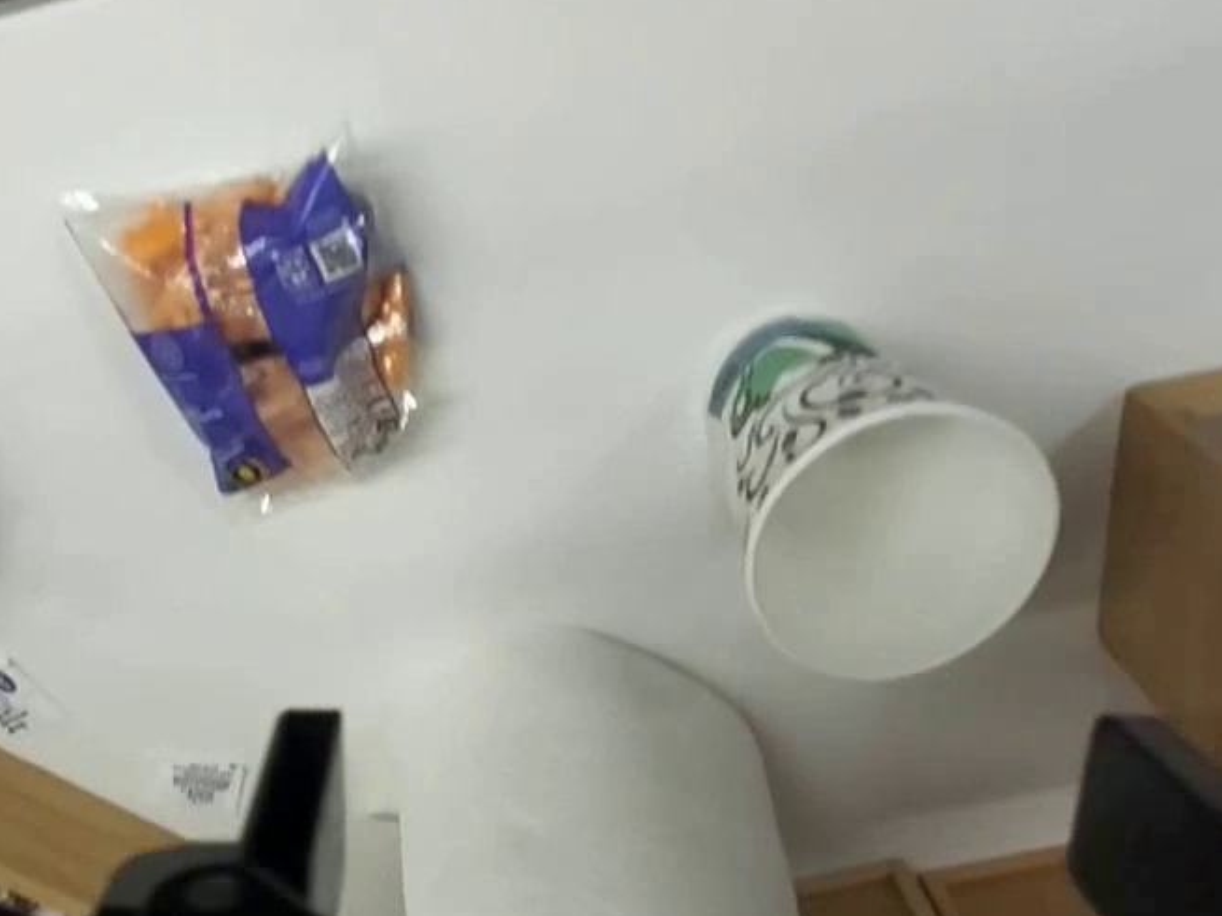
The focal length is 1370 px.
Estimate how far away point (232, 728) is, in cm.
53.8
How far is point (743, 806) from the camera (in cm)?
48.3
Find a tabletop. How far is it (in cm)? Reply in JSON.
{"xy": [586, 198], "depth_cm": 43.2}
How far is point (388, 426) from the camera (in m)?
0.453
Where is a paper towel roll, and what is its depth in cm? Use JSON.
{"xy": [577, 834], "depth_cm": 43.8}
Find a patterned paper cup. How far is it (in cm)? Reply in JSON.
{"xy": [898, 528], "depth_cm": 40.7}
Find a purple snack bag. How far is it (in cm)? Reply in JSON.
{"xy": [290, 312], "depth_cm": 41.2}
